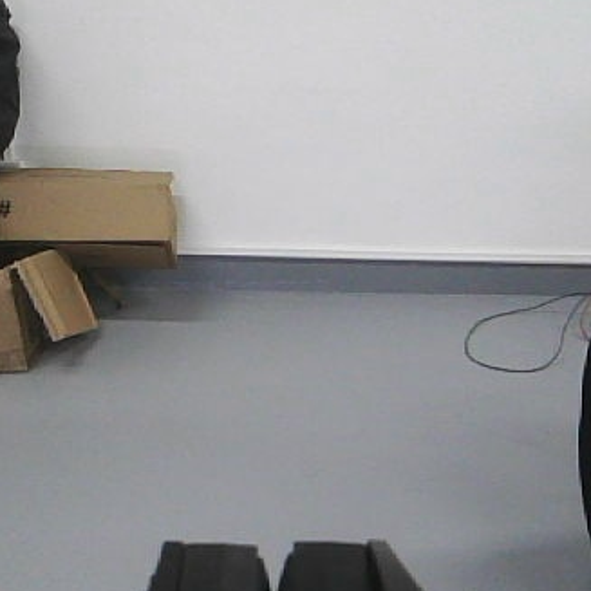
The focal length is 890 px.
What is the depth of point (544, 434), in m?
1.92
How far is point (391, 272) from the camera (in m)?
2.57
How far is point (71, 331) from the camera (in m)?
2.15
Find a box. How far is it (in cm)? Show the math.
Location: (103, 217)
Edges: (75, 170), (75, 264)
Span in the image = 264 - 170 = 94 px
Physical span ≈ 24.5 cm
Distance from the camera = focal length · physical span / span in the image = 890 · 24.5 / 94 = 232.0 cm
